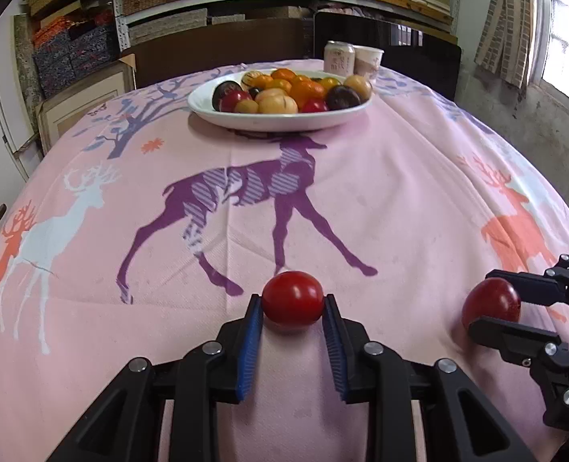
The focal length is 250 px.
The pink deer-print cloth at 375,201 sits 8 in from the camera.
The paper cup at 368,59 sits 16 in from the camera.
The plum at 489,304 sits 4 in from the camera.
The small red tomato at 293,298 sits 4 in from the camera.
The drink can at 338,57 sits 16 in from the camera.
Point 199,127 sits 11 in from the camera.
